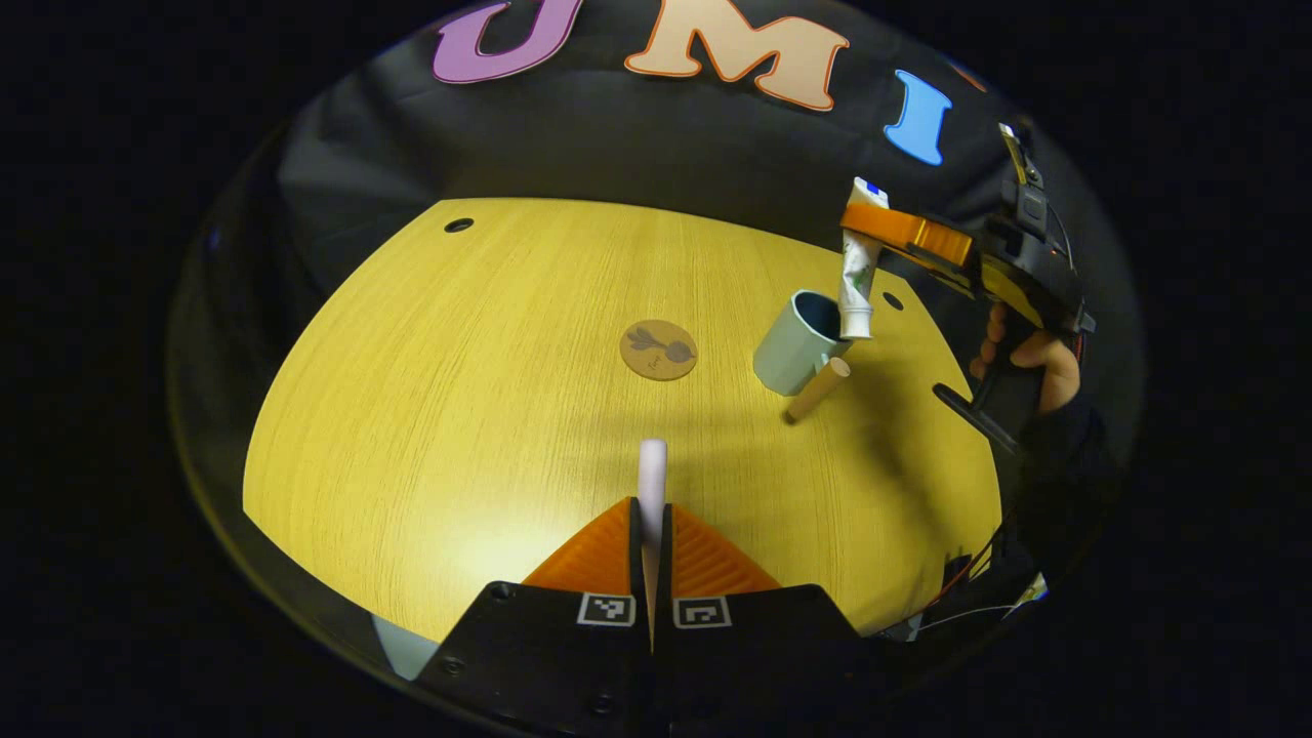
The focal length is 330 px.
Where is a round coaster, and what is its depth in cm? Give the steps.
Location: (658, 350)
Edge pixels: (620, 350), (697, 350)
Size in the image = 697 - 620 = 77 px
Actual size: about 8.9 cm
Depth = focal length * actual size / size in the image = 330 * 8.9 / 77 = 38.1 cm
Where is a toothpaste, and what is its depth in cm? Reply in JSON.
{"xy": [863, 247], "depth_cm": 21.2}
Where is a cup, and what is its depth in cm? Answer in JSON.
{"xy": [800, 346], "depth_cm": 29.8}
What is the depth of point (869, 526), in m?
0.271
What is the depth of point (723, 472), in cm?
29.1
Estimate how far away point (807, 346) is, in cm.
29.2
